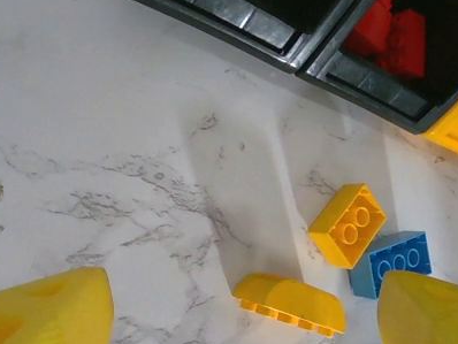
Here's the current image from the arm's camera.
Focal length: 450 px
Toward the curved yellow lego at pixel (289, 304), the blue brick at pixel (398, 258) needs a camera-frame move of 0.084 meters to the left, 0.009 meters down and 0.069 meters back.
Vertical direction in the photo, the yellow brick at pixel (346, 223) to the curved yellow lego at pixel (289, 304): down.
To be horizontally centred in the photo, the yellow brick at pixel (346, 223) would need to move left.
